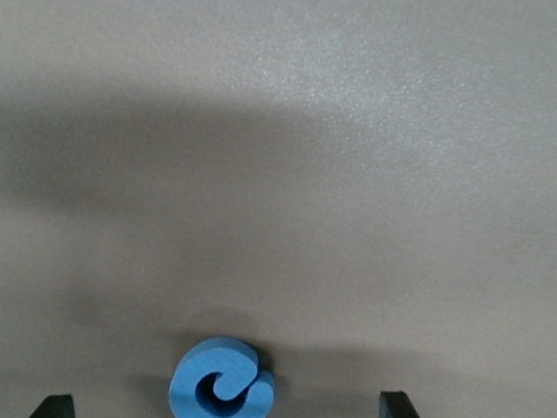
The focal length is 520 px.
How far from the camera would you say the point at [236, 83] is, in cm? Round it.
15 centimetres.

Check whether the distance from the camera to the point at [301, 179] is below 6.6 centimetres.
No.

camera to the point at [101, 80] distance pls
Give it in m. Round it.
0.15 metres.

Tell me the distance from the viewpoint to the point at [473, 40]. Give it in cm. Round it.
15 centimetres.

